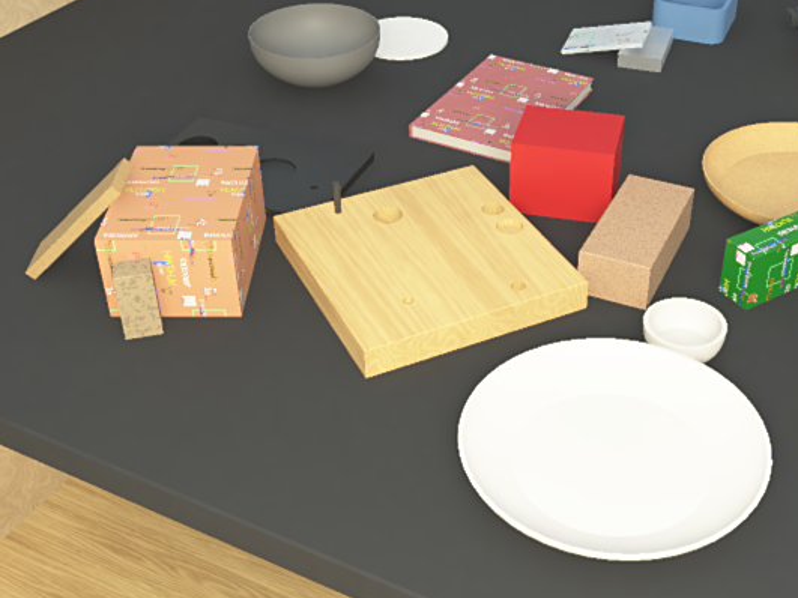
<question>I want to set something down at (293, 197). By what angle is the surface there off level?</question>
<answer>0°</answer>
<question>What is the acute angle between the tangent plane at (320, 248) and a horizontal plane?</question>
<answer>0°</answer>
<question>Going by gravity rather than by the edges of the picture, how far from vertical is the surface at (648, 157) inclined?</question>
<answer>90°</answer>
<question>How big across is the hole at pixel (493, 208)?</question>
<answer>19 mm</answer>
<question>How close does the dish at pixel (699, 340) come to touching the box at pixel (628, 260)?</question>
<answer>19 mm</answer>
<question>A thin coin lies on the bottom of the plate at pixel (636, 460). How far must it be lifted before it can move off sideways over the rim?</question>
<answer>21 mm</answer>
